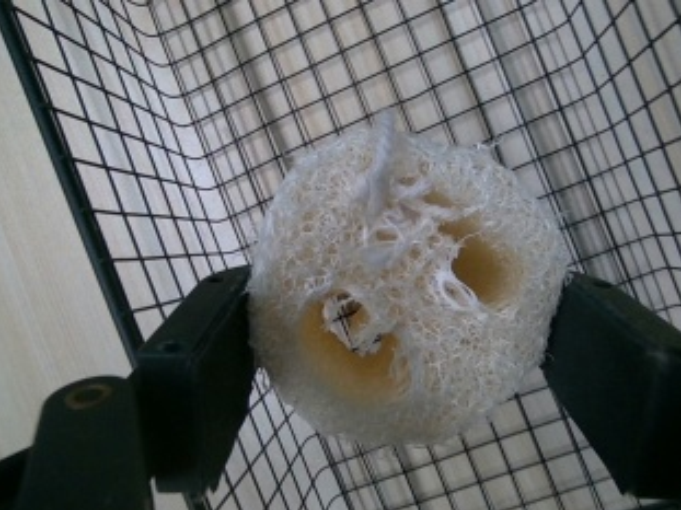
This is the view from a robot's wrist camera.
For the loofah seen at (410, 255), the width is 0.052 m.
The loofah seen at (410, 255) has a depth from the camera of 0.075 m.
